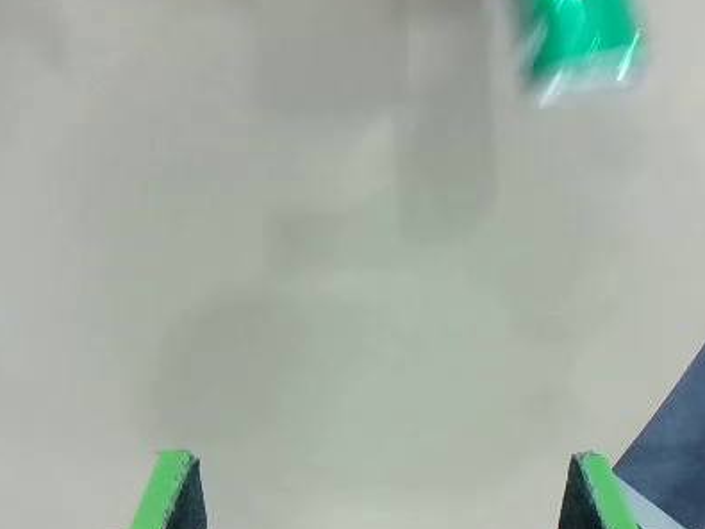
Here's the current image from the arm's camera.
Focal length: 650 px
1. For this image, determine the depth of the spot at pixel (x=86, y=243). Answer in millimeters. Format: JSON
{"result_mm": 279}
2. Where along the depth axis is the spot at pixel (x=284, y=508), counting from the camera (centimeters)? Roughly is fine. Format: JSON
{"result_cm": 33}
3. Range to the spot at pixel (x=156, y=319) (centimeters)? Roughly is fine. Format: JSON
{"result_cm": 30}
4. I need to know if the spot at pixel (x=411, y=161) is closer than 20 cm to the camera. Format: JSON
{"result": false}
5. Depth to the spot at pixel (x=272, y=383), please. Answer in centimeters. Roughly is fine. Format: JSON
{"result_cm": 32}
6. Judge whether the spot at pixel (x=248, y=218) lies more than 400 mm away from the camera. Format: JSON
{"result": false}
